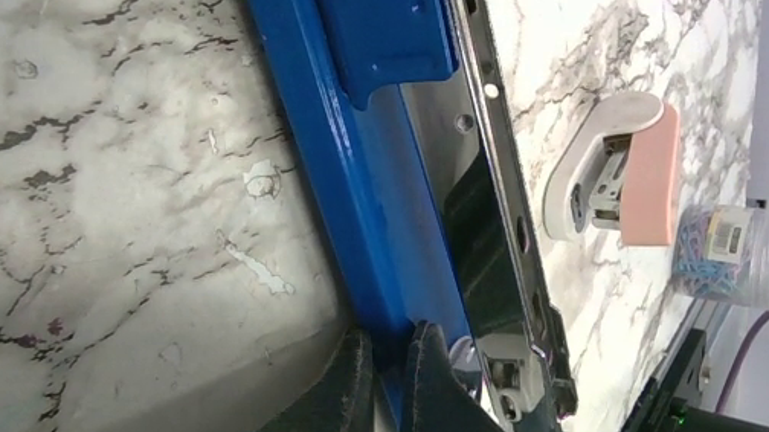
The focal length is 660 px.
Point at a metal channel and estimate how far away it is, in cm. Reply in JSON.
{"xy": [460, 113], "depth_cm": 13.1}
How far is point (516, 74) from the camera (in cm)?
19.8
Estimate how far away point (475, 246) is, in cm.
14.7
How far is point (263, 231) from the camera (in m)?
0.125
